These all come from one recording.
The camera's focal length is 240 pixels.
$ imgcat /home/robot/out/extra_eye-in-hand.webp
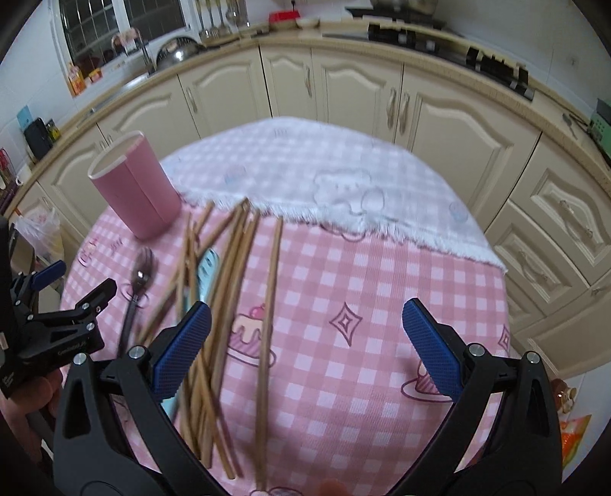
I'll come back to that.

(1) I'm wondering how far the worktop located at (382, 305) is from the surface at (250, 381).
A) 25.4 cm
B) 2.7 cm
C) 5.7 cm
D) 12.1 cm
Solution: D
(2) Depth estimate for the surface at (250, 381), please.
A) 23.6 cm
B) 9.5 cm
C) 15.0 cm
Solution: C
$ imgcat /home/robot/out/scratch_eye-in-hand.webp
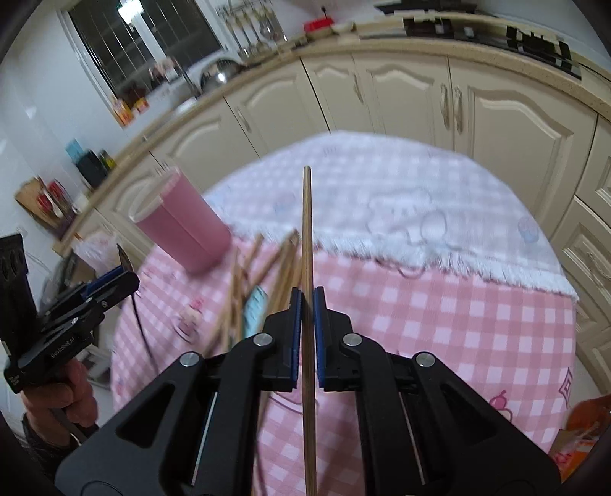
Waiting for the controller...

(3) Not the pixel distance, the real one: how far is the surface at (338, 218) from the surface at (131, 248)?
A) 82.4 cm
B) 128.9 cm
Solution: B
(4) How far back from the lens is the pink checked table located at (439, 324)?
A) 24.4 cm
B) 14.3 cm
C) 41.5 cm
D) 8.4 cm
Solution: B
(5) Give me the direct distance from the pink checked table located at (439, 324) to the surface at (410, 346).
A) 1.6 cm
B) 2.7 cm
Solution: B
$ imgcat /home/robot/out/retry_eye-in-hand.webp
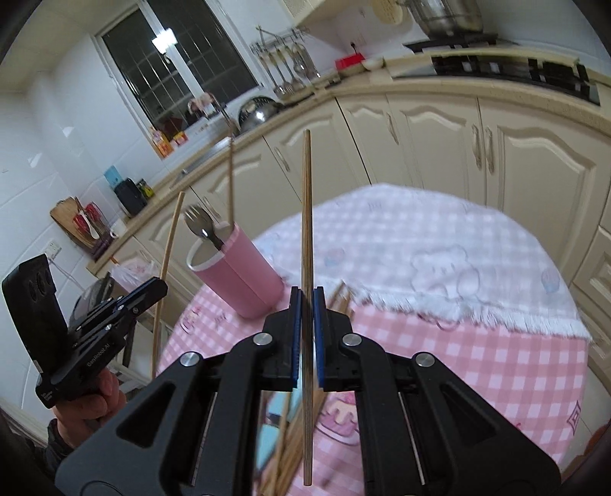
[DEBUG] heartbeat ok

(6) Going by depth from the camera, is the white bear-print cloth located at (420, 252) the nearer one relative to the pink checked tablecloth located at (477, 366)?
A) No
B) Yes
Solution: A
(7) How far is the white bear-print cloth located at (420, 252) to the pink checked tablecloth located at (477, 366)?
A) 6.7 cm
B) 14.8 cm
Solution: B
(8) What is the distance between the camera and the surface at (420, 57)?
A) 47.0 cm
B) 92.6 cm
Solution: B
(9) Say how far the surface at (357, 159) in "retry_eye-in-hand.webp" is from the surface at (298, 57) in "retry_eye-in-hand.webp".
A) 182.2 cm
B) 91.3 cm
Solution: B
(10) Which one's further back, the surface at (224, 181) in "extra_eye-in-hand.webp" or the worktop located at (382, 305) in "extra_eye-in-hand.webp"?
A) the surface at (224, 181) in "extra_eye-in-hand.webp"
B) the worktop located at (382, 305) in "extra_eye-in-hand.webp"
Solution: A
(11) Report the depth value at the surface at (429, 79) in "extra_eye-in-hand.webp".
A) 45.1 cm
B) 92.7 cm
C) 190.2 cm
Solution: A
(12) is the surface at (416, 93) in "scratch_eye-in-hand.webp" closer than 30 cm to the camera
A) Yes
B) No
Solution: B
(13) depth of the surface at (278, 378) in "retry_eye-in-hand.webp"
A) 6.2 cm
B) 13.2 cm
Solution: A
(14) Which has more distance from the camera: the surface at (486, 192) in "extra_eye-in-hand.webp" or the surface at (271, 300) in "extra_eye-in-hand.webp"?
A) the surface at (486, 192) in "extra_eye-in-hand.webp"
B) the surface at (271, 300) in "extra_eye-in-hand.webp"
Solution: A
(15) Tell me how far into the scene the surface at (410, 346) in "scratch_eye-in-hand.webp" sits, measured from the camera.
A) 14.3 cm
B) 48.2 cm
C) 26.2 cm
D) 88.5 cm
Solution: A
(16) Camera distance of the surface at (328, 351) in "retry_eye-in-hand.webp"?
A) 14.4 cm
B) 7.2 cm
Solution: B
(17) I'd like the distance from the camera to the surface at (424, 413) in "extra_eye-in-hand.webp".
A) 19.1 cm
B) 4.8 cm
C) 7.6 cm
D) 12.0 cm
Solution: D
